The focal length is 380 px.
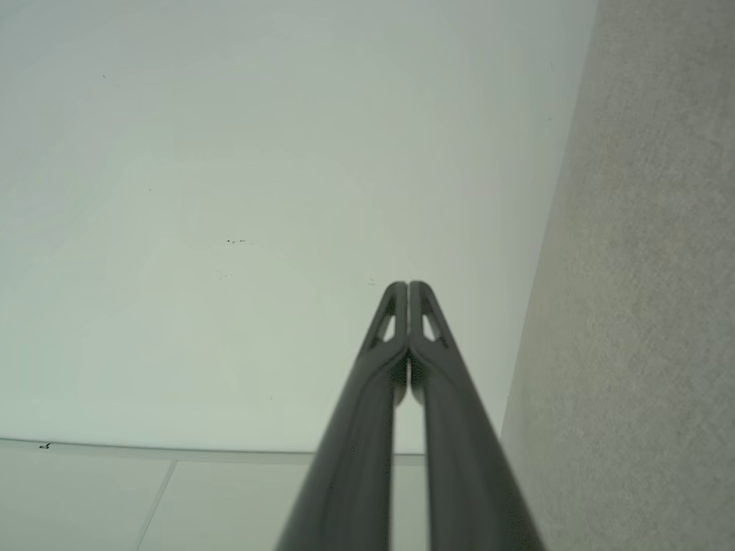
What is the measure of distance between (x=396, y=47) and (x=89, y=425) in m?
1.37

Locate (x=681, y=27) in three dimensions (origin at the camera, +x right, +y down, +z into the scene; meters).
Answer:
(0.169, -0.135, 0.177)

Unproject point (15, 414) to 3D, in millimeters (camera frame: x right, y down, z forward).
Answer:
(-1025, 406, 1138)

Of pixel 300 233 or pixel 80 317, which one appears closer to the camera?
pixel 300 233

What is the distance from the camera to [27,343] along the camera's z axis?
0.99 m

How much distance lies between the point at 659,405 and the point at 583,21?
49.1 centimetres

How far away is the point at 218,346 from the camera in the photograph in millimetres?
902

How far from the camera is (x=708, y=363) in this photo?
6.31 inches

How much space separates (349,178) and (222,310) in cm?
42.1

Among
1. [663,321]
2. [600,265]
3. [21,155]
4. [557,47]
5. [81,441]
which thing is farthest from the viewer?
[81,441]

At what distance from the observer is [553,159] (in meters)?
0.55

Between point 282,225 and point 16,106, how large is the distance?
45.4cm

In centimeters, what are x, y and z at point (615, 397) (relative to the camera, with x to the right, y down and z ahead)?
(17.2, 8.5, 24.2)

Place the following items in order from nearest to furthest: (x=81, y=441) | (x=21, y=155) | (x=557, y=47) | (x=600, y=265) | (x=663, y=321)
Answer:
(x=663, y=321) < (x=600, y=265) < (x=557, y=47) < (x=21, y=155) < (x=81, y=441)

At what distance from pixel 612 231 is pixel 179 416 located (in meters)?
1.19

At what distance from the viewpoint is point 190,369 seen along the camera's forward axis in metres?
0.96

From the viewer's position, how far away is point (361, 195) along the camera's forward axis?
638 millimetres

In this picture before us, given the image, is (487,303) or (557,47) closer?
(557,47)

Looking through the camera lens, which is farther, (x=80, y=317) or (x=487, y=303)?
(x=80, y=317)

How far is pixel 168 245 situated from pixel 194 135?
236mm

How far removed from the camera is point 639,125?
21.7 centimetres

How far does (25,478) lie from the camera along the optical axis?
0.97m

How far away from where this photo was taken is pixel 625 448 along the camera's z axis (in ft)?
0.76
